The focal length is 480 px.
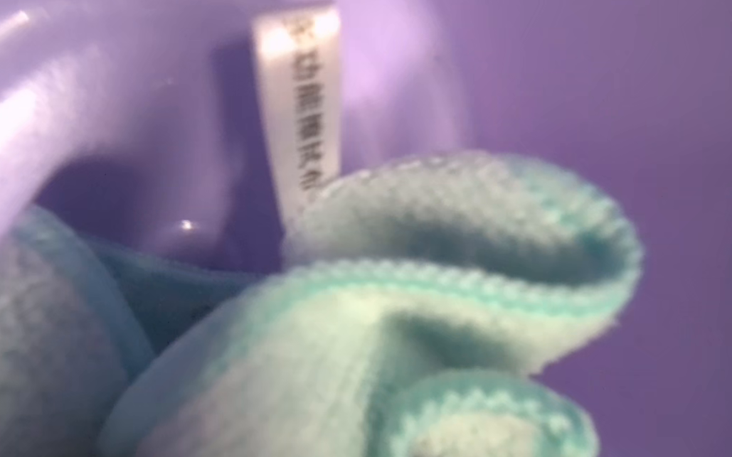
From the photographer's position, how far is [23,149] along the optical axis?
8.5 cm

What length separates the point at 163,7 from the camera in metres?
0.090

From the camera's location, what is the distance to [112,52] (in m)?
0.088

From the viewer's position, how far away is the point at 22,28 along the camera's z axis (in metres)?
0.081

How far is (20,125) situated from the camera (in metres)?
0.084

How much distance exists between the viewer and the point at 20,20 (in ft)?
0.263

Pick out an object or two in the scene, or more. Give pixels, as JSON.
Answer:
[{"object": "mint-green cloth", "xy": [370, 377]}]
